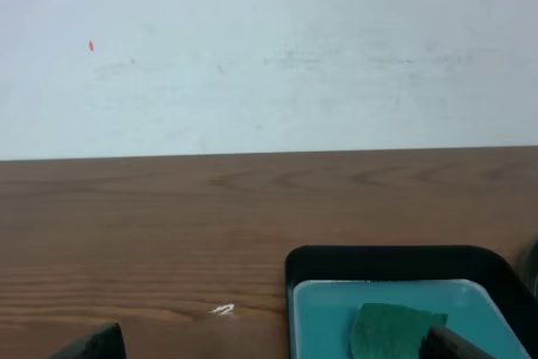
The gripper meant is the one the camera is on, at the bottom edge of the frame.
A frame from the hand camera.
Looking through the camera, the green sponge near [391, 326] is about 26.7cm away.
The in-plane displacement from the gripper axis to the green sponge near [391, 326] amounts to 8.3cm right and 12.0cm down.
